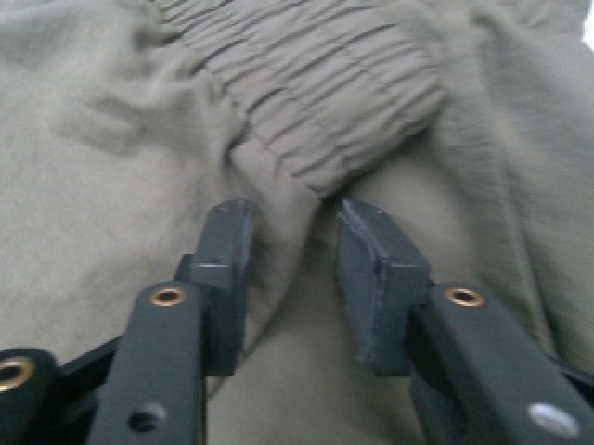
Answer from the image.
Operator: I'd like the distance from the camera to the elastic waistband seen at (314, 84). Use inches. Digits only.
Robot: 4.6
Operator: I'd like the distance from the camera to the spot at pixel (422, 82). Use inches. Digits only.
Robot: 4.6
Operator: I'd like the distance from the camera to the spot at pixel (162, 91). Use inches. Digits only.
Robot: 5.2
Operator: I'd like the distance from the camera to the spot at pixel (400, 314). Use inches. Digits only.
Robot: 3.0
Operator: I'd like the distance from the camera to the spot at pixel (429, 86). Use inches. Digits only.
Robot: 4.6
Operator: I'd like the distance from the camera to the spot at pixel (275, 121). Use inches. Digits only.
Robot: 4.7
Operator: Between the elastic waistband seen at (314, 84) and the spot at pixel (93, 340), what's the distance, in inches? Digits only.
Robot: 3.9
